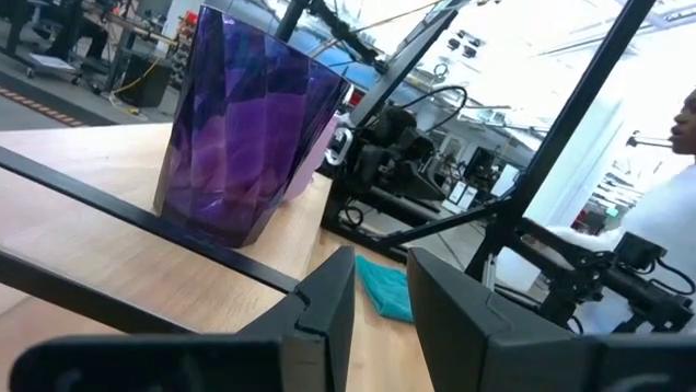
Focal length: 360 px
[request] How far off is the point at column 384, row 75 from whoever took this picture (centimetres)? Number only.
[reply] 123.6
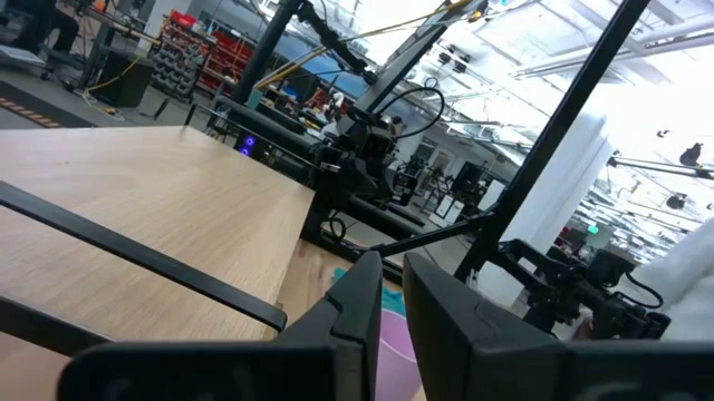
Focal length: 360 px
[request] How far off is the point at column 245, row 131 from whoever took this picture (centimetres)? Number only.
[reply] 109.3
